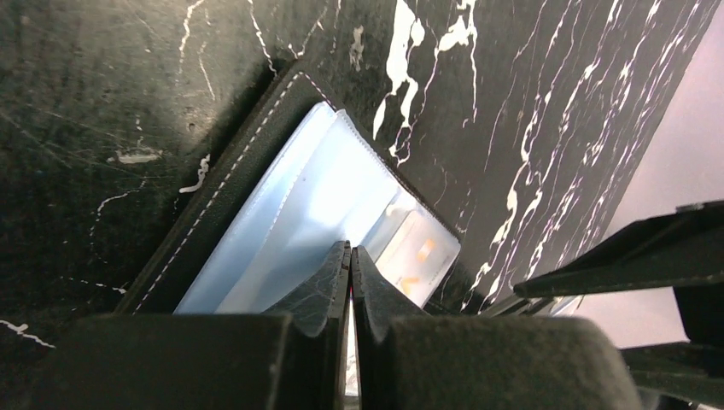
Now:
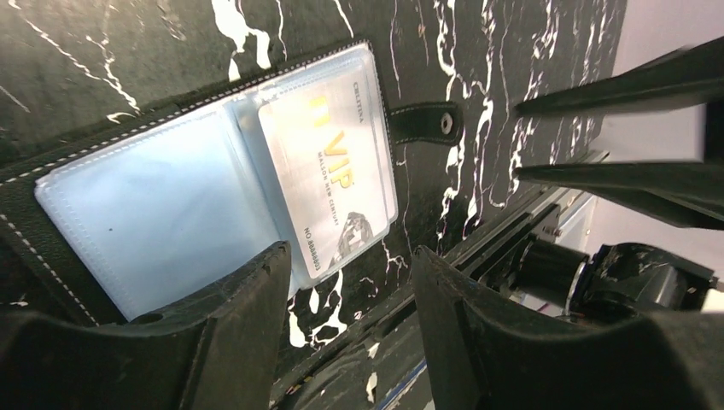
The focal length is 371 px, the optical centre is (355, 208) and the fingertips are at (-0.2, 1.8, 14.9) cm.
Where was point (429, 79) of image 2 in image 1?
[509, 160]
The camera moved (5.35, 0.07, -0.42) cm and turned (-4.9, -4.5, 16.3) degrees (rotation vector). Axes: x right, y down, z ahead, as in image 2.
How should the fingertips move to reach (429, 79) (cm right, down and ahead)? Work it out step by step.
Match in image 1: (509, 160)
Lens distortion: small
Corrected for the turn = (509, 160) rotated by (4.9, 4.5, -16.3) degrees = (522, 77)
Shift in x = 522 − 429 = 93 px
Pixels from centre = 522 − 355 = 167 px
Depth = (focal length × move right − pixels from centre × move ahead) ÷ shift = (371 × 5.35 − 167 × (-0.42)) ÷ 93 = (1984.85 − (-70.14)) ÷ 93 = 2054.99 ÷ 93 = 22.1 cm
Right of the camera = (x − centre x) × depth ÷ focal length = (429 − 355) × 22.1 ÷ 371 = 4.4 cm
Down from the camera = (y − centre y) × depth ÷ focal length = (79 − 208) × 22.1 ÷ 371 = -7.7 cm
Offset = (right, down, depth) − fingertips = (4.4, -7.7, 22.1) − (-0.2, 1.8, 14.9) = (4.6, -9.5, 7.2) cm
Between the fingers? no
